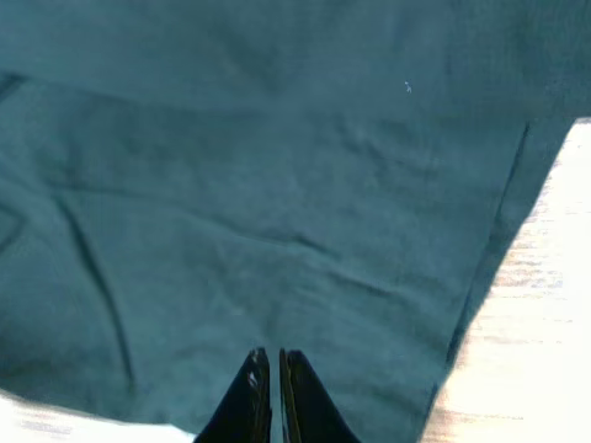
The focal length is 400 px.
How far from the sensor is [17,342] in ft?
0.748

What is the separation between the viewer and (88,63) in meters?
0.171

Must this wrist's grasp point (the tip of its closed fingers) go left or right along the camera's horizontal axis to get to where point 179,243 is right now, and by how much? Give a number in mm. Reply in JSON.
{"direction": "left", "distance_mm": 51}

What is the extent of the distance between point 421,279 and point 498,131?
5.9 cm

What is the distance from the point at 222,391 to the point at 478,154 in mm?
163

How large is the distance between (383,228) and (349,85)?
54 mm

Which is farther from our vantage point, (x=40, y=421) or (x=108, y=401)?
(x=40, y=421)

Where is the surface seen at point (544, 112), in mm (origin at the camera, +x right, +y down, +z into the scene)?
(77, -34, 125)

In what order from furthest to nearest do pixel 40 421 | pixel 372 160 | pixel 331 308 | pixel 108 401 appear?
pixel 40 421
pixel 108 401
pixel 331 308
pixel 372 160

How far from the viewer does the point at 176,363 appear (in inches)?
8.08

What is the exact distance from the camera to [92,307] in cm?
21.1

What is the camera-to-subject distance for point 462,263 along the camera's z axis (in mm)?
147

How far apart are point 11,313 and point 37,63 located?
141 mm

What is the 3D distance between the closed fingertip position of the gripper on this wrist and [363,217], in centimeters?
7.5

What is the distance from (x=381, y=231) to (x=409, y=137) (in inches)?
1.44

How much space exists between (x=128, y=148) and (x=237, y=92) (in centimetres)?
6.0

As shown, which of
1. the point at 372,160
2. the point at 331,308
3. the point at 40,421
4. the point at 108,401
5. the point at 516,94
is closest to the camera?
the point at 516,94

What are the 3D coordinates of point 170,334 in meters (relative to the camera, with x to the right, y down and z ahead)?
(-0.064, 0.057, 0.201)

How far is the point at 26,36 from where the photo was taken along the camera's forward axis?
176mm

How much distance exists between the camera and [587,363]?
146 mm

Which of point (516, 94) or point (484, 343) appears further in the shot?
point (484, 343)

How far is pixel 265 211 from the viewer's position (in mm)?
166

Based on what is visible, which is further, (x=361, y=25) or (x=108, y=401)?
(x=108, y=401)

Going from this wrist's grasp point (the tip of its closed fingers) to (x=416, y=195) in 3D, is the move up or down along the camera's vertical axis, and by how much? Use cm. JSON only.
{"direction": "up", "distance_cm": 4.4}

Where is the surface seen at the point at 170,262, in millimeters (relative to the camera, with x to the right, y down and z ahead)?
(-60, 20, 190)

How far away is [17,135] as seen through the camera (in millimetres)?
197

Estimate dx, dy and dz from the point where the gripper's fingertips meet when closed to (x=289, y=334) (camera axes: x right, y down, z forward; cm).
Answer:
(0.1, 1.6, 8.4)
